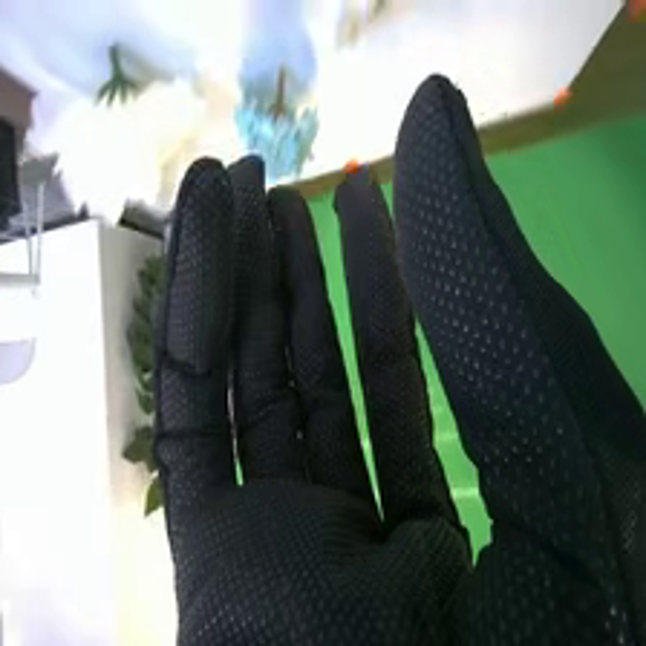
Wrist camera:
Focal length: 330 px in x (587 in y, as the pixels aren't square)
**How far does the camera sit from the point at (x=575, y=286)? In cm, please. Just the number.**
104

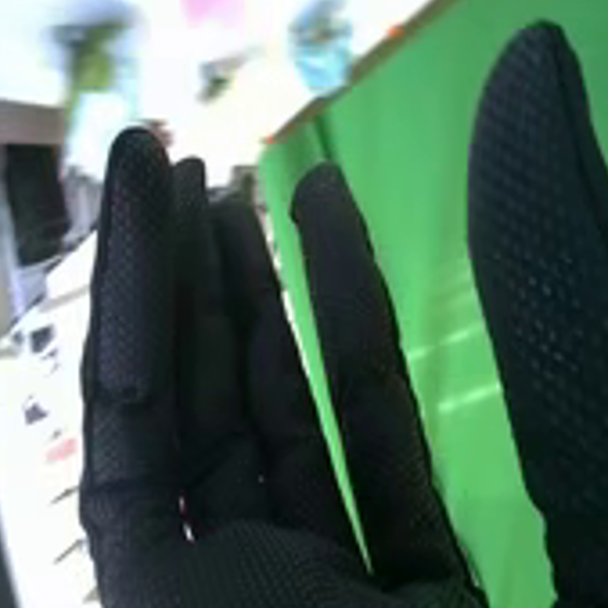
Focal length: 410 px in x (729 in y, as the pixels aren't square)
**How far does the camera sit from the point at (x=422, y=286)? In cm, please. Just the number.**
126

